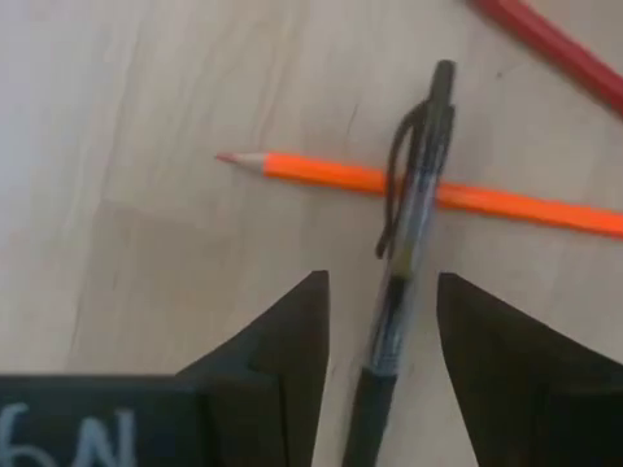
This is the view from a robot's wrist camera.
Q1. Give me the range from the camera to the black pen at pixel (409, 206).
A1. 0.123m

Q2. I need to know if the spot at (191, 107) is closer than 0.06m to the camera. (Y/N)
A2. N

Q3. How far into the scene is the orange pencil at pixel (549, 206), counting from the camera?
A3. 0.121m

